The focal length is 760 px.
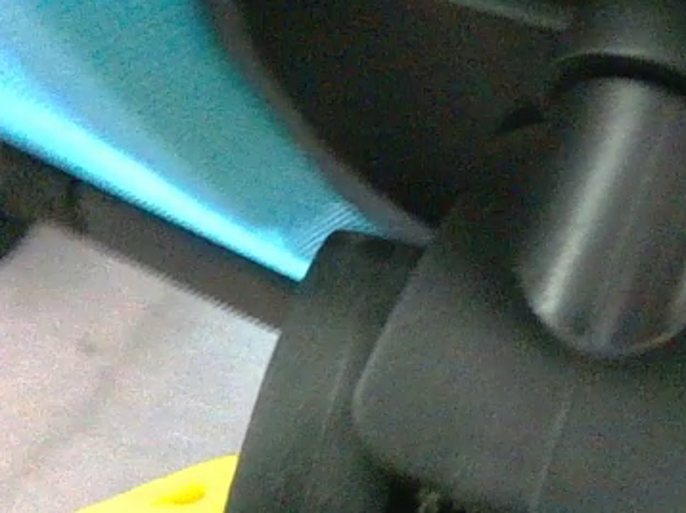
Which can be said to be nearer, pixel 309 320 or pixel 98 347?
pixel 309 320

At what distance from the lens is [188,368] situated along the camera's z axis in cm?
27.8

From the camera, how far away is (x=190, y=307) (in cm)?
28.7

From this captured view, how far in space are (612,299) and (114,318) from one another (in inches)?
10.47

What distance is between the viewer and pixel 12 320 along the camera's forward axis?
1.025 ft

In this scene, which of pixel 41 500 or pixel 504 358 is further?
pixel 41 500

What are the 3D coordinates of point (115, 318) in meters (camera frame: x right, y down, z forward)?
(-0.084, 0.023, 0.296)

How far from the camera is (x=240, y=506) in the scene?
0.062 metres

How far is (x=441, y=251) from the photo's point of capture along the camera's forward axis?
6.1 cm

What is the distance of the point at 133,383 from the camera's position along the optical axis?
0.284 metres

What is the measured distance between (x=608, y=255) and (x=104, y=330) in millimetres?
267

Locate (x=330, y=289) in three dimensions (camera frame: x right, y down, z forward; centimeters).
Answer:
(-0.1, 0.3, 7.0)

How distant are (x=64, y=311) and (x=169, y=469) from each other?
0.264 ft

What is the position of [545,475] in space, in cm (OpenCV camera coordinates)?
(1.5, 1.6, 5.3)

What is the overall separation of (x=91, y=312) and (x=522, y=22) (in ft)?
0.883

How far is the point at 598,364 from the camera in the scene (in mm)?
56

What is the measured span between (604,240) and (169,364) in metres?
0.246

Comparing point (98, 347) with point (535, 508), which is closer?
point (535, 508)

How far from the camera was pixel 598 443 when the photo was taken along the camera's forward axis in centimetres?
5.4

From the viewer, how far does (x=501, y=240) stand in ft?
0.200
